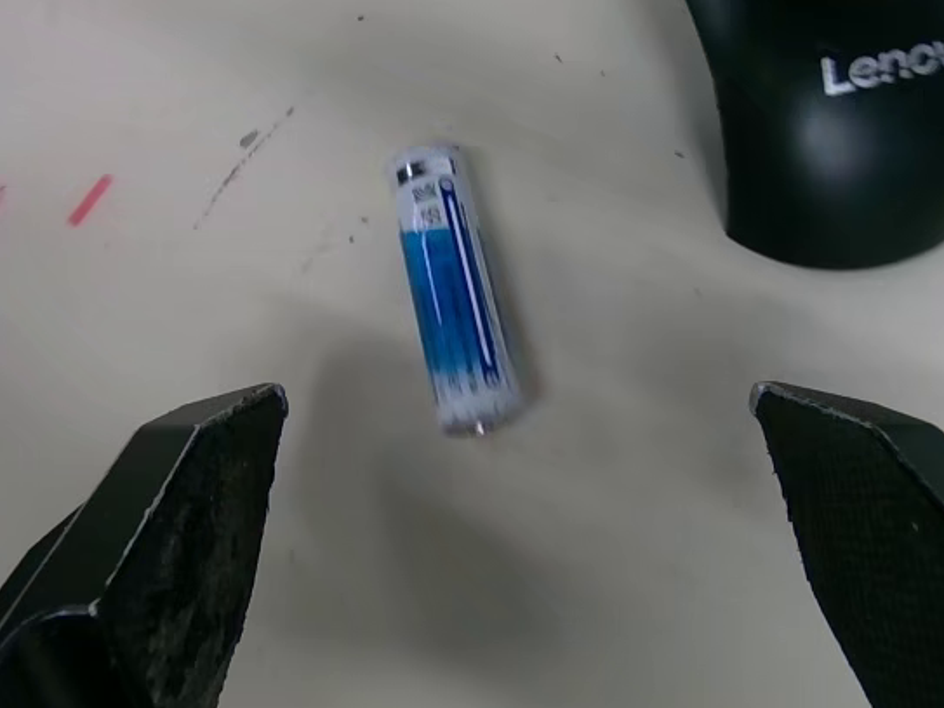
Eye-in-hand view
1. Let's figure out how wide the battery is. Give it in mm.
roughly 14 millimeters
